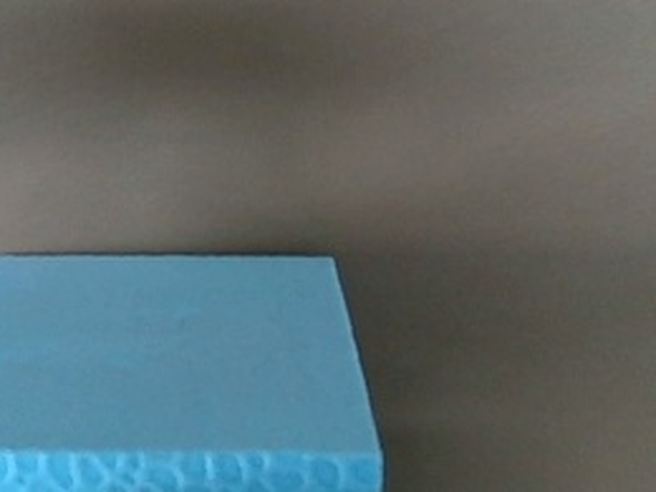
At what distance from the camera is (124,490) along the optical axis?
0.398 feet

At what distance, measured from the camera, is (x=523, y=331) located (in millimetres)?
181

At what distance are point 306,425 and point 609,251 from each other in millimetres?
74

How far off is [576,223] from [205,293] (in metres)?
0.07

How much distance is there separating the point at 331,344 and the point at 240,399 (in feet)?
0.07

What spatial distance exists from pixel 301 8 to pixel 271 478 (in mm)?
75

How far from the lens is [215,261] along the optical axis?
6.87 inches

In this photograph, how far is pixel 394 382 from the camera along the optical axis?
183 mm

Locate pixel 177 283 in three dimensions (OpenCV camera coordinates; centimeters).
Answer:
(-2.6, 0.6, 16.6)

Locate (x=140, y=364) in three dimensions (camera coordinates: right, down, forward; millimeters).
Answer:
(-27, 17, 140)

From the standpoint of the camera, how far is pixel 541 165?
0.554 ft

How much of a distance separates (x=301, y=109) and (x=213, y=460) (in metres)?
0.07

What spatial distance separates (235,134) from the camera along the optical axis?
0.16m

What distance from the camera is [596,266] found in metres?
0.18

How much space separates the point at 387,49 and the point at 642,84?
0.138ft

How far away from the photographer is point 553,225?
0.17 metres

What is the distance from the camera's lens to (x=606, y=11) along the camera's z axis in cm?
16.0

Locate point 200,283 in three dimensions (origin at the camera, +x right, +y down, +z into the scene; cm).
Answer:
(-2.2, 0.6, 16.7)
